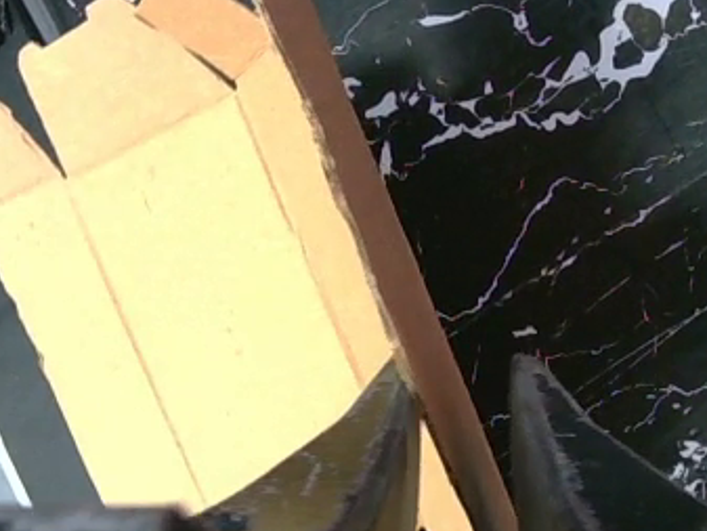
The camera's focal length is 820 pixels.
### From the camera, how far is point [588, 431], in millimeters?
101 mm.

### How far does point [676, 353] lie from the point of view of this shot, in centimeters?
25.9 cm.

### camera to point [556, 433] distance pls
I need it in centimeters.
10.1 cm.

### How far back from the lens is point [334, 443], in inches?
4.0 in.

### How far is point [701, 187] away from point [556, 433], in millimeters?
181 mm.

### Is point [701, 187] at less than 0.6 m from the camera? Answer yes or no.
Yes.

